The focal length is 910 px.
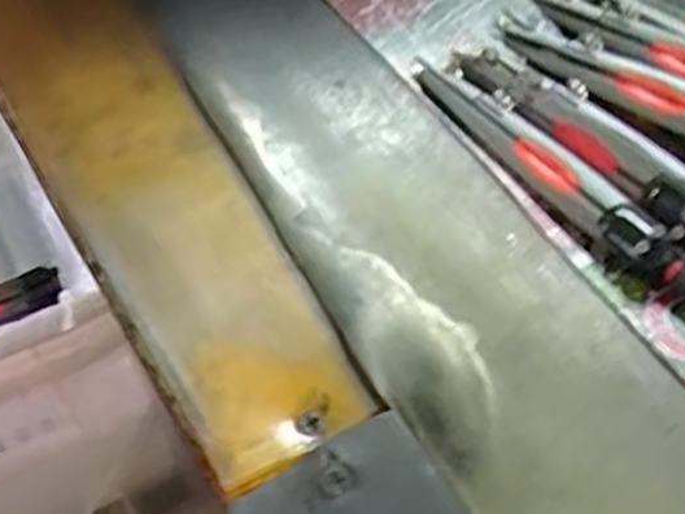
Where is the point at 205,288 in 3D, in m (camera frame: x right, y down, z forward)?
(-0.038, 0.009, 0.256)

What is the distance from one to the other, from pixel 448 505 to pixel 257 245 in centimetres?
9.6

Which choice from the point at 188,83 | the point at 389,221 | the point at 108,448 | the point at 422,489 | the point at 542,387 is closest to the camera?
the point at 422,489

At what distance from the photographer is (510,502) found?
8.65 inches

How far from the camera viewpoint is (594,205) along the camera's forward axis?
0.855ft

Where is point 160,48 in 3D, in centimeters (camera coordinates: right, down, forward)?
(-6.4, -7.3, 32.0)

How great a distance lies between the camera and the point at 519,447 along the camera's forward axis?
0.226m

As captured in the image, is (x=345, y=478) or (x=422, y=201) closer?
(x=345, y=478)

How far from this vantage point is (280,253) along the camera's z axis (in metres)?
0.262

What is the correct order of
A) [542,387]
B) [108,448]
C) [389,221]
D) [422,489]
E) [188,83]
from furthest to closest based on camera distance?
[108,448], [188,83], [389,221], [542,387], [422,489]

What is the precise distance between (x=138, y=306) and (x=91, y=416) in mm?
229

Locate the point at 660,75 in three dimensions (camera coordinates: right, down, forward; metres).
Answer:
(0.100, -0.057, 0.280)

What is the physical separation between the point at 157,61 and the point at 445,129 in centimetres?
10.3

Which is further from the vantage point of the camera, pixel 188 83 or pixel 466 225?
pixel 188 83

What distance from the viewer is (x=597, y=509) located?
21.7 centimetres

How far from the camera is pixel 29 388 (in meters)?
0.425

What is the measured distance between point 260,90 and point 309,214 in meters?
0.059

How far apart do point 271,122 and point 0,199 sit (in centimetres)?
53.7

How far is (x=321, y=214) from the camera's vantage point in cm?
26.8

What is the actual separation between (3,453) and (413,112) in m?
0.300

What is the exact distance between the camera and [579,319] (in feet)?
0.817

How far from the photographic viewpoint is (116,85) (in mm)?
310

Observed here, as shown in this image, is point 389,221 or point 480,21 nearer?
point 389,221
